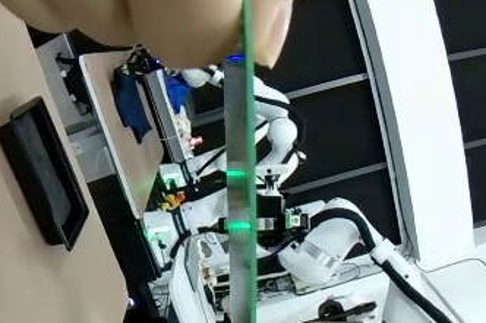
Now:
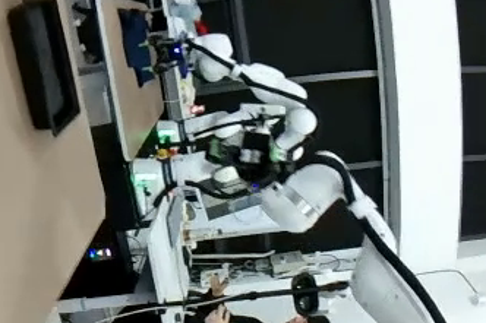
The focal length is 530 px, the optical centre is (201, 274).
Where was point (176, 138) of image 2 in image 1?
[181, 180]
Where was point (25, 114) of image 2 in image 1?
[33, 230]
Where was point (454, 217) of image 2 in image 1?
[466, 205]
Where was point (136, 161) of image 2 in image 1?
[146, 216]
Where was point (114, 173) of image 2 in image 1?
[125, 229]
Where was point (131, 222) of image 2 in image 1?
[150, 274]
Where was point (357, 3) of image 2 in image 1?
[336, 9]
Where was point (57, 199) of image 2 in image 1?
[82, 307]
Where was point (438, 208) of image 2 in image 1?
[448, 200]
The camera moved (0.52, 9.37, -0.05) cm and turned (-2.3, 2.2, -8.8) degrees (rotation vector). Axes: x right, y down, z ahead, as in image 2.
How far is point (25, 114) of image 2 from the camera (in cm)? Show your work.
Match in image 1: (33, 230)
Lens distortion: too large to triangulate
Depth by eye ≈ 62.2 cm
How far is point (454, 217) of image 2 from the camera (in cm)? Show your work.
Match in image 1: (466, 205)
Lens distortion: too large to triangulate
Depth by eye ≈ 462.5 cm
